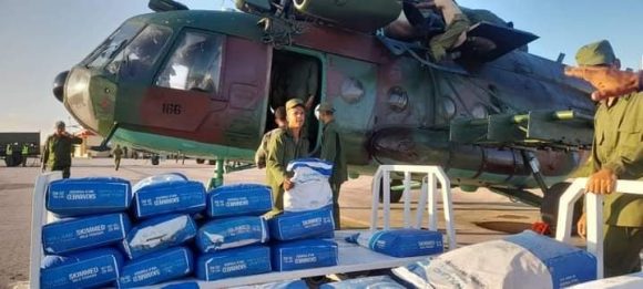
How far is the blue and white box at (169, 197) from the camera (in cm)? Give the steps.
Endpoints: (132, 202), (206, 194)
Actual size ≈ 41.3 cm
Size in the image = √((206 - 132)² + (202 - 194)²) = 74 px
Focal length ≈ 460 px
Distance = focal length × actual size / size in the image = 460 × 41.3 / 74 = 256.7 cm
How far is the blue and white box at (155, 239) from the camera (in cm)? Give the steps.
Endpoints: (122, 244), (195, 222)
Actual size ≈ 41.2 cm
Size in the image = √((195 - 122)² + (244 - 222)²) = 76 px
Distance = focal length × actual size / size in the image = 460 × 41.2 / 76 = 249.4 cm
